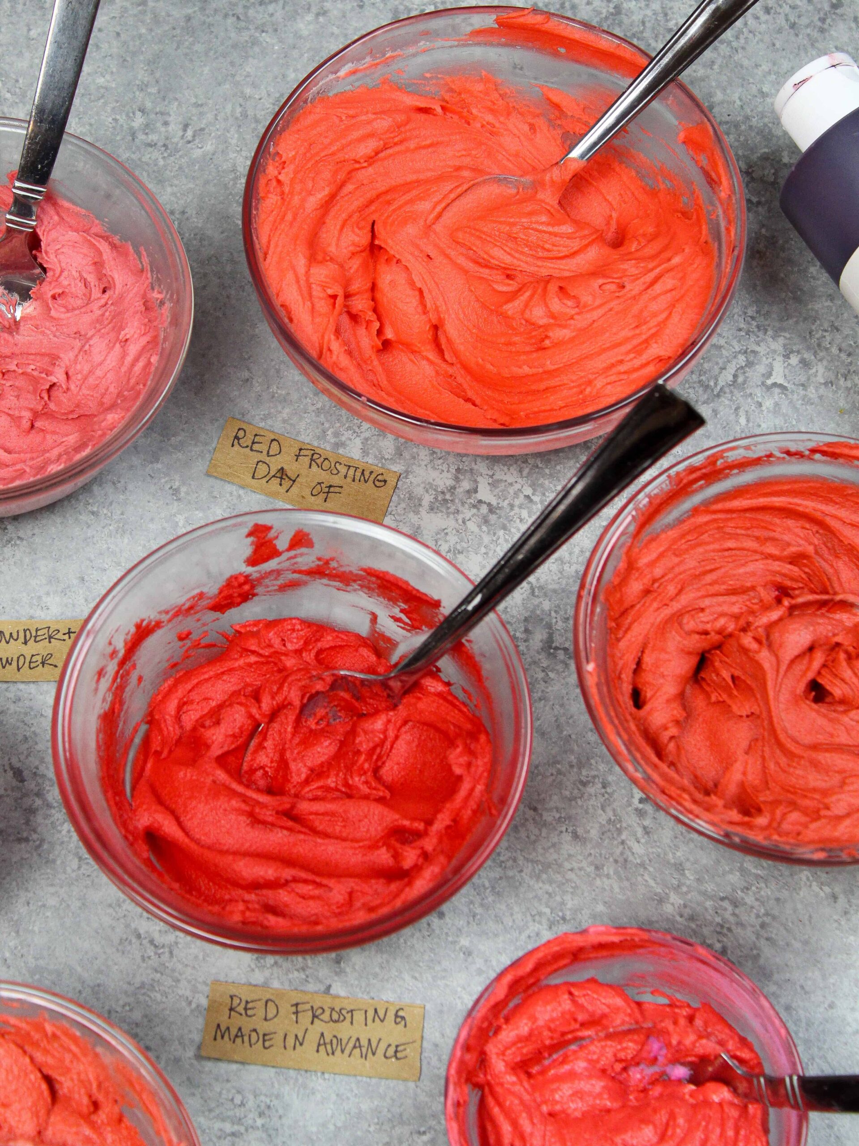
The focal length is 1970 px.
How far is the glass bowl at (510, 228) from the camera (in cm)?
69.3
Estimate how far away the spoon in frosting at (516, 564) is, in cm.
59.1
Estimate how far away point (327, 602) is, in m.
0.666
